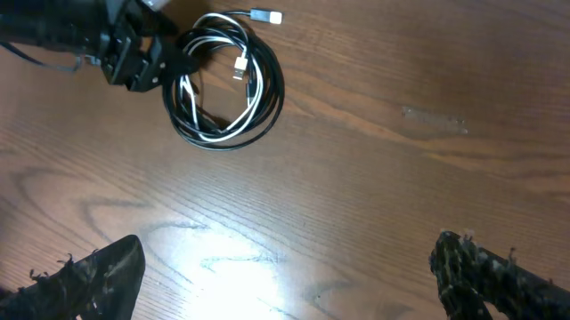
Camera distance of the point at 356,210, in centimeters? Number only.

35.9

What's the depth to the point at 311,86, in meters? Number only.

0.371

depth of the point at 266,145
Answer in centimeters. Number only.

37.5

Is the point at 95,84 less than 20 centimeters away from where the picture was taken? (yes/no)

No

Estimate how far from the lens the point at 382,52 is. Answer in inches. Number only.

14.2

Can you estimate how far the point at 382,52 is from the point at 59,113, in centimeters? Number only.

45.5

